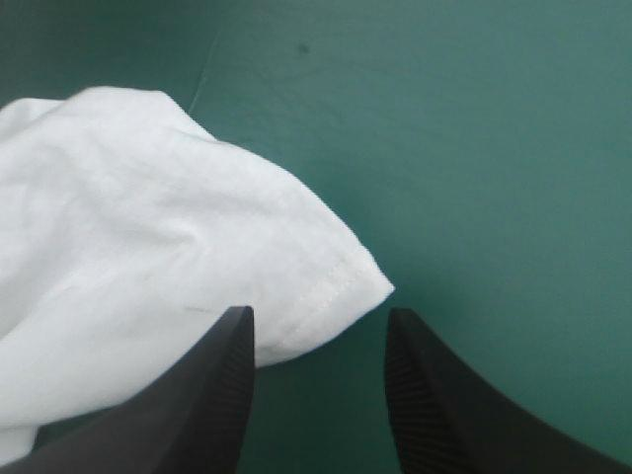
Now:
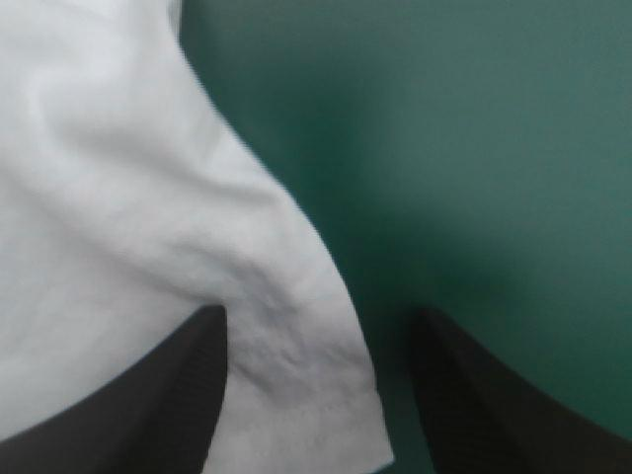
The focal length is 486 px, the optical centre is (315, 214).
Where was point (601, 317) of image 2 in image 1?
out of view
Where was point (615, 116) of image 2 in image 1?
out of view
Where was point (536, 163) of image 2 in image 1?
[610, 69]
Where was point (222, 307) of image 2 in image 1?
on the gripper
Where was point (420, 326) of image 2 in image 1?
on the gripper
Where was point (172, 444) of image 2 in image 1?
on the gripper
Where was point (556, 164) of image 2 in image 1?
[624, 70]
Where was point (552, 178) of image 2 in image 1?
[622, 80]
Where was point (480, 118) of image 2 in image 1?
[569, 36]
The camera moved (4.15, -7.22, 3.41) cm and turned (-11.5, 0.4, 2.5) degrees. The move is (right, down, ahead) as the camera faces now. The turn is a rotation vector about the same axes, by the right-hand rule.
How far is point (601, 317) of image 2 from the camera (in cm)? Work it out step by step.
In image 1: out of view, so can't triangulate
Depth ≈ 12.5 cm
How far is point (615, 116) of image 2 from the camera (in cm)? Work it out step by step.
In image 1: out of view, so can't triangulate
Depth ≈ 11.5 cm
